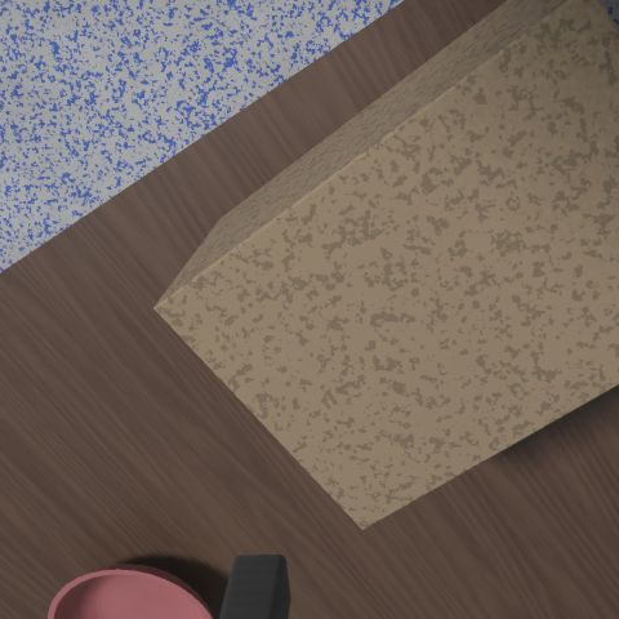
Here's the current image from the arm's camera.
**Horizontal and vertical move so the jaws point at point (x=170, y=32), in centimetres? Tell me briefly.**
I'd say 9.7 centimetres left and 6.8 centimetres up.

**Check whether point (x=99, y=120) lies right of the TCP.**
No

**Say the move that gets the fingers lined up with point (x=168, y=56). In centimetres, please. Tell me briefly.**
Move the gripper 9.9 centimetres left and 6.0 centimetres up.

